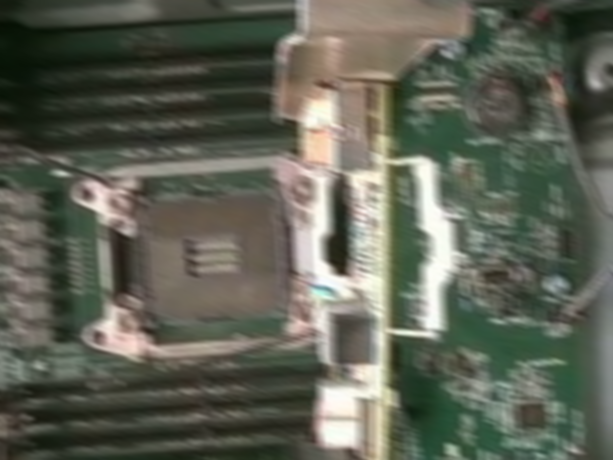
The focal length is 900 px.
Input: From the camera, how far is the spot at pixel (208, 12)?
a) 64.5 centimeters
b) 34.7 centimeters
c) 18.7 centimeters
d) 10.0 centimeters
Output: b
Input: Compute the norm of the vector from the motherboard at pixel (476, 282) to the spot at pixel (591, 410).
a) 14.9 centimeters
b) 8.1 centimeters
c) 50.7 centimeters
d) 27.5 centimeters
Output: b
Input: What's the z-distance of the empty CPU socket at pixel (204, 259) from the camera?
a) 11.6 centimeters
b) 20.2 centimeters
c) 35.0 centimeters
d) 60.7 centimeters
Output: c
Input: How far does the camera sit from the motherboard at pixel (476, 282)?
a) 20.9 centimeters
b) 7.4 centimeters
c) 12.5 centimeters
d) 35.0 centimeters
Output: d
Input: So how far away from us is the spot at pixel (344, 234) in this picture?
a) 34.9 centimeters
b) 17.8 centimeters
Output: a
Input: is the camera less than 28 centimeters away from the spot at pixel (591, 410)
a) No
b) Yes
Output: a
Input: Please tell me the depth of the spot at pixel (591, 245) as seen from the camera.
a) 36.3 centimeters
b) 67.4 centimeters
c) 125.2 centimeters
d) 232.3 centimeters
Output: a
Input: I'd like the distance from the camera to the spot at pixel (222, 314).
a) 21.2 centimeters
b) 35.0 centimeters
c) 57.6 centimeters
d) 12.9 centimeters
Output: b
